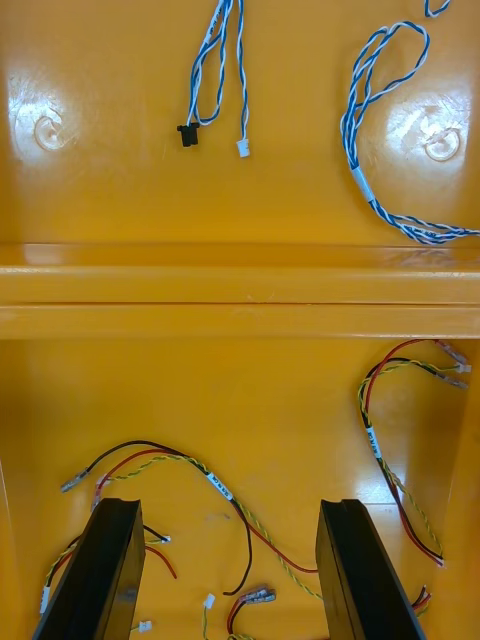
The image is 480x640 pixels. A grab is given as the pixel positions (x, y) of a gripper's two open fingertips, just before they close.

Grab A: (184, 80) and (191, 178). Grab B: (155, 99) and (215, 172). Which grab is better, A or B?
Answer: B

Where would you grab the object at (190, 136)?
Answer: [[156, 128], [219, 133]]

